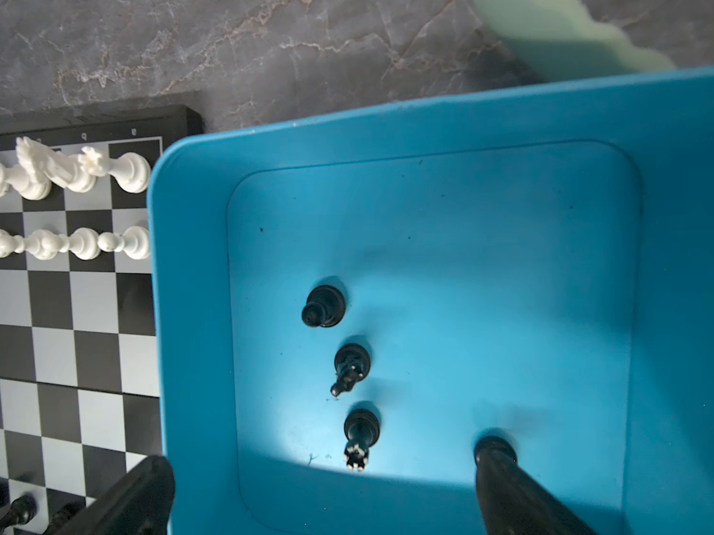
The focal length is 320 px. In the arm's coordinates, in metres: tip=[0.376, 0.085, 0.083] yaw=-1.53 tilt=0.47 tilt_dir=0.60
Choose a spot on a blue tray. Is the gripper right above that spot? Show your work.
Blue tray: at (549, 234)
Where the gripper would land: (356, 382)
Gap right in the picture ≈ 0.082 m
Gap up in the picture ≈ 0.068 m
Picture right, in the arm's axes = (cos(yaw), sin(yaw)) = (cos(-1.53), sin(-1.53)) = (0.041, -0.999)
Picture up, in the arm's axes = (-sin(yaw), cos(yaw)) = (0.999, 0.041)
Move = gap right · picture right + gap up · picture up = 0.082 · (0.041, -0.999) + 0.068 · (0.999, 0.041) = (0.071, -0.079) m
Target = tip + move = (0.376, 0.085) + (0.071, -0.079) = (0.447, 0.006) m
Length of the move = √(0.071² + (-0.079)²) = 0.106 m
Lined up (within 0.02 m)? 0.106 ≥ 0.02, so no
